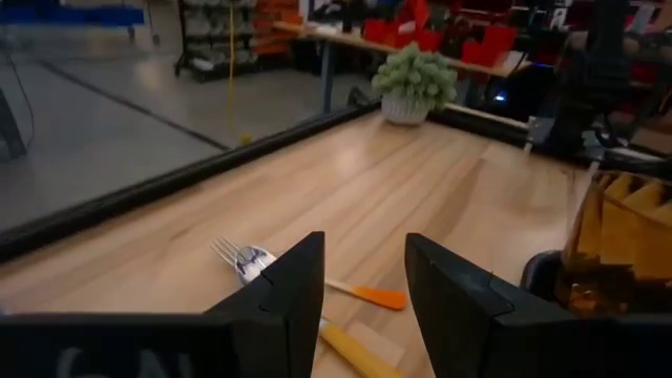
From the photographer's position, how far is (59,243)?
0.29 meters

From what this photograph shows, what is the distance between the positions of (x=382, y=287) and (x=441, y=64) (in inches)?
19.42

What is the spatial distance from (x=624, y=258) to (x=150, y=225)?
0.39 meters

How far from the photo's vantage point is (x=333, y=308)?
0.27 m

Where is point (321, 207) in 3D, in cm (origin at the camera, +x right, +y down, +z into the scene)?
(-1.9, 1.7, 38.7)

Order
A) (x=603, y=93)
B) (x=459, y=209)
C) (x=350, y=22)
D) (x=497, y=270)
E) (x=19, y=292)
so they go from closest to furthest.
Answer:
(x=19, y=292) → (x=497, y=270) → (x=459, y=209) → (x=603, y=93) → (x=350, y=22)

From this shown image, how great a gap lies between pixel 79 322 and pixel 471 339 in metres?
0.06

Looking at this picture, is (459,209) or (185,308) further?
(459,209)

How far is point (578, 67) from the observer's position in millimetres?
554

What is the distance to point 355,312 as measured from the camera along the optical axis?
26.4 centimetres

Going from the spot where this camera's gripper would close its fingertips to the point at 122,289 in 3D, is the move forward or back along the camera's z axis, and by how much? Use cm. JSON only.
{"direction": "forward", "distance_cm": 14.4}

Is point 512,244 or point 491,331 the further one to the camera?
point 512,244

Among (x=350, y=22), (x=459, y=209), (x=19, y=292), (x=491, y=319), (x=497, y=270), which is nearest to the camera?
(x=491, y=319)

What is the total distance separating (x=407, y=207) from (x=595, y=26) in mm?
458

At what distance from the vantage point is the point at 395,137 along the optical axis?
628 mm

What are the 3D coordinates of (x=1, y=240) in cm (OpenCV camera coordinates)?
(-26.9, 3.9, 26.9)

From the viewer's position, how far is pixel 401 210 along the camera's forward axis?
40.9 centimetres

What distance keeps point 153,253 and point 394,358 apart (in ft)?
0.70

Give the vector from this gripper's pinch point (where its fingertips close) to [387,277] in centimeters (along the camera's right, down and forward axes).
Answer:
(3.4, 5.7, 19.2)

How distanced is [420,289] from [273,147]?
452mm

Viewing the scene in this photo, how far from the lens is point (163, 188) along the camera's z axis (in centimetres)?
37.0

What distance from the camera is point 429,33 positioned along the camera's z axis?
232.4cm

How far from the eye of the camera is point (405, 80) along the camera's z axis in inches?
24.73

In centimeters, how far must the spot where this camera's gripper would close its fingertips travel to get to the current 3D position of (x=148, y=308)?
20.8

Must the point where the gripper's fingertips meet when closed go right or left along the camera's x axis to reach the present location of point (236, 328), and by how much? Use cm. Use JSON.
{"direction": "left", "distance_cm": 2.1}

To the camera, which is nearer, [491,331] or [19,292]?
[491,331]

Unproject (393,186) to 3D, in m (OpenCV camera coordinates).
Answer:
(0.073, -0.008, 0.460)
